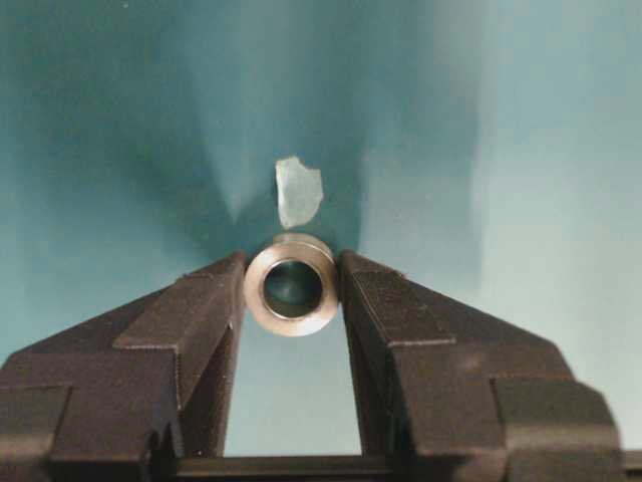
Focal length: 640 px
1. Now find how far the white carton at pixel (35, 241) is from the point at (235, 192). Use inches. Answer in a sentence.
I can't see the white carton here.
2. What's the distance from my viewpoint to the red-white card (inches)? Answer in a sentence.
I can't find the red-white card in this picture.
